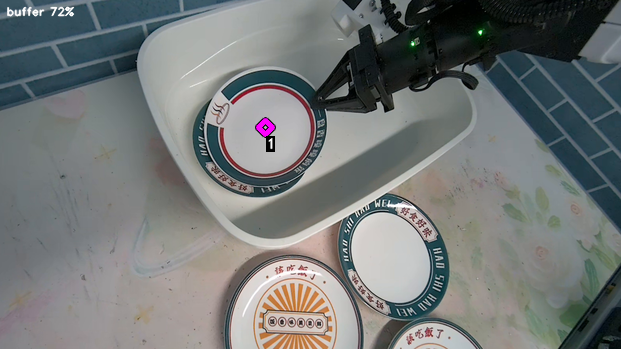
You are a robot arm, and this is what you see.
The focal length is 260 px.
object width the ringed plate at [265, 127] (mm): 177
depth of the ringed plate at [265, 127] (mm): 405
